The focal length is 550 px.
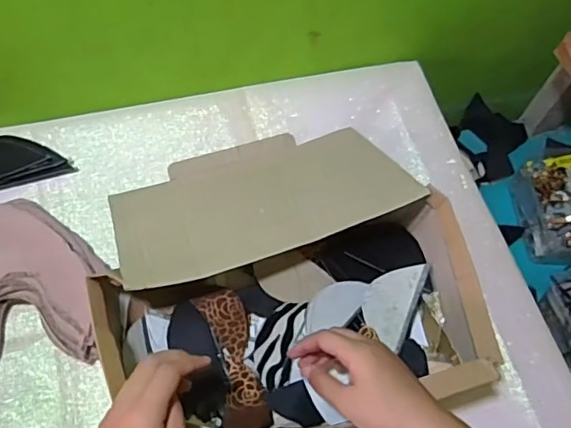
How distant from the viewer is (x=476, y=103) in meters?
0.905

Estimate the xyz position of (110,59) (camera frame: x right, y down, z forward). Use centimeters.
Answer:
(-20.4, -18.0, 63.4)

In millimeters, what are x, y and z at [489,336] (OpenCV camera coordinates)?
(184, 111, 503)

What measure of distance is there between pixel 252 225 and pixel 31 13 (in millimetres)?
312

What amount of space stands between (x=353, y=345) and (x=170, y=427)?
0.497 feet

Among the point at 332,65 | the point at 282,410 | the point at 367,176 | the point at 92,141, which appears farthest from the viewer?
the point at 332,65

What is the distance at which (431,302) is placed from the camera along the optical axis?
57.9cm

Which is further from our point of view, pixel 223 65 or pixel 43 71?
pixel 223 65

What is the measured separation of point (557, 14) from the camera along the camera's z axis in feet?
2.558

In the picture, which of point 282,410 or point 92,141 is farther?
point 92,141

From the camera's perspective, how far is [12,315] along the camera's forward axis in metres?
0.565

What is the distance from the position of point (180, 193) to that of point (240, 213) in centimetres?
8.8

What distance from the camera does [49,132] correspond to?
66.7 cm

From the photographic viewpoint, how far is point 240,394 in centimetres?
53.7

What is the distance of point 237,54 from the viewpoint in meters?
0.675

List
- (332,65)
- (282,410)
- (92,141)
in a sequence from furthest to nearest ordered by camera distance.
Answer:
1. (332,65)
2. (92,141)
3. (282,410)

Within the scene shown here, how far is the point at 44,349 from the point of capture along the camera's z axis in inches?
21.77

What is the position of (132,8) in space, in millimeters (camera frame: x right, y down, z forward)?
(-162, -218, 580)

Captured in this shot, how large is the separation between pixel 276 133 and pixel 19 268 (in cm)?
34.0

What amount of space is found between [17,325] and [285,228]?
0.982 ft

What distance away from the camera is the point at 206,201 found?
2.021 feet

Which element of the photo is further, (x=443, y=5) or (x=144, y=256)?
(x=443, y=5)

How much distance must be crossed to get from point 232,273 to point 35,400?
0.235 meters
